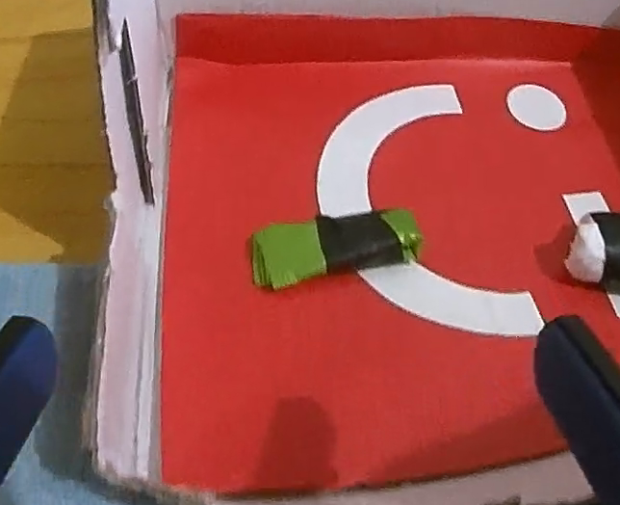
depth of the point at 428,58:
28.1 cm
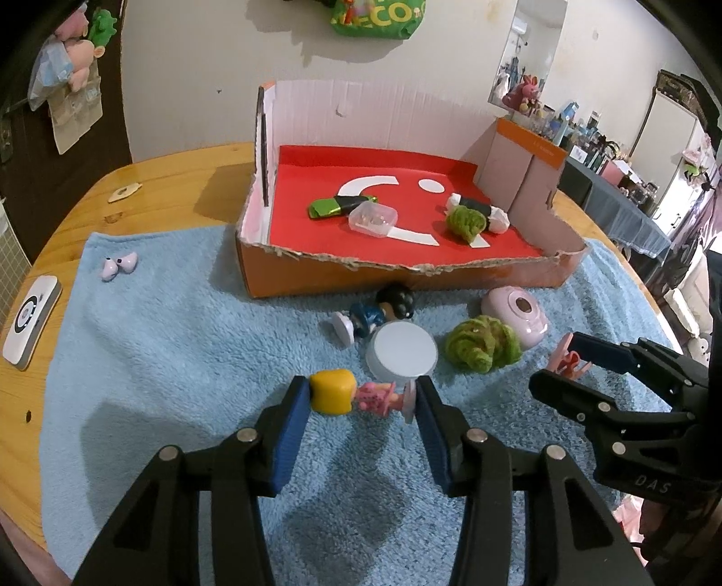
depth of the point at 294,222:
21.7 cm
